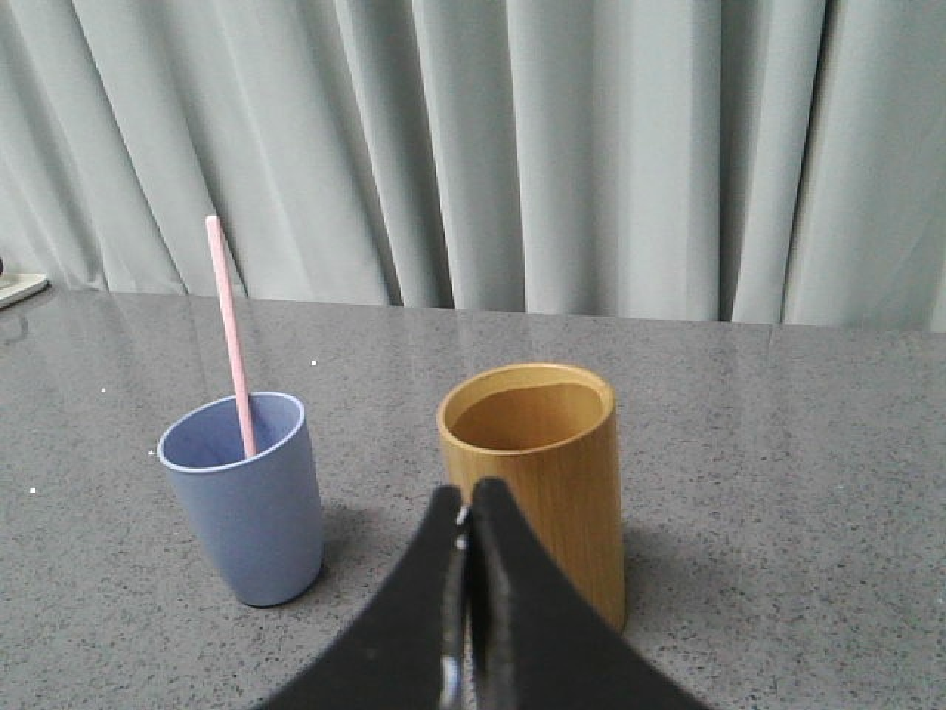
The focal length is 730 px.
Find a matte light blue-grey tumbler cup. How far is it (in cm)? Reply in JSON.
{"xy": [254, 509], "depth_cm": 37.7}
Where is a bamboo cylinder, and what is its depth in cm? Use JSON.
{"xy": [534, 425], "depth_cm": 37.4}
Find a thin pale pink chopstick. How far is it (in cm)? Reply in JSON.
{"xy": [215, 232], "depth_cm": 42.0}
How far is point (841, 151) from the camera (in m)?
0.571
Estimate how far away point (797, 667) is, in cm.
33.9
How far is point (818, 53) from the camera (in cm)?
56.3
